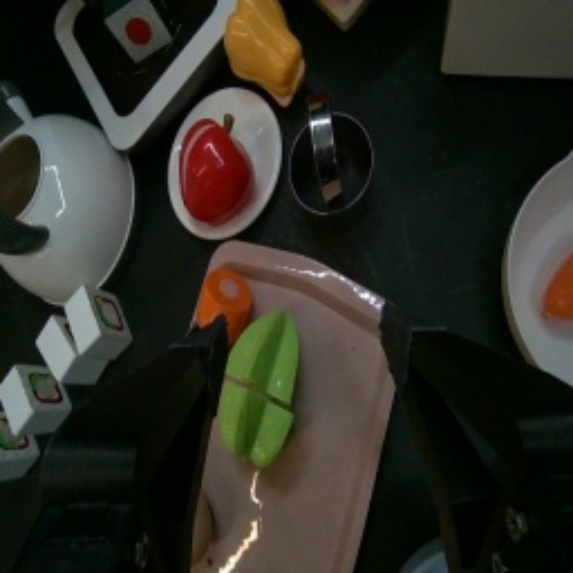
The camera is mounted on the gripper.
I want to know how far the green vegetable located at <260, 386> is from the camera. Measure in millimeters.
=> 227 mm
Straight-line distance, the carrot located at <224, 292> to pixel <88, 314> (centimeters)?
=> 11 cm
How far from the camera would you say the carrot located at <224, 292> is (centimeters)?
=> 26 cm
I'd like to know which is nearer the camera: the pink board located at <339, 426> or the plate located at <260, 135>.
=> The pink board
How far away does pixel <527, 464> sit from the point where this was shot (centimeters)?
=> 7 cm
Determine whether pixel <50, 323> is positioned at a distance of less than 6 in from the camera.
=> No
